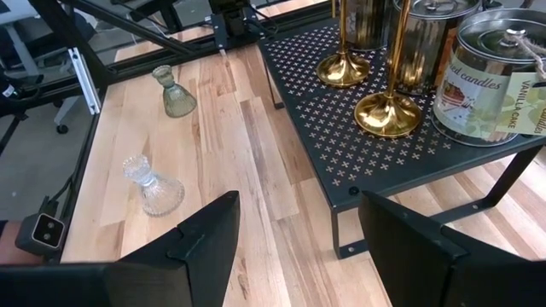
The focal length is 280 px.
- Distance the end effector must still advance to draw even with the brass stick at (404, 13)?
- Roughly 14.5 cm.
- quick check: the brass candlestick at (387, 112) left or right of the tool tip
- From what I can see, right.
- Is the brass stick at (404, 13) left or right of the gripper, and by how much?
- It's 8.8 cm right.
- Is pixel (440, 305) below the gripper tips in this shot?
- Yes.
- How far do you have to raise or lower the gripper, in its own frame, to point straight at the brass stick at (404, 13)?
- The gripper should go 8.4 cm up.
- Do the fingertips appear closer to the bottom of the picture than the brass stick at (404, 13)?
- Yes.
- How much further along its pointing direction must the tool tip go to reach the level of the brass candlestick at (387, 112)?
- Roughly 18.3 cm ahead of the tips.
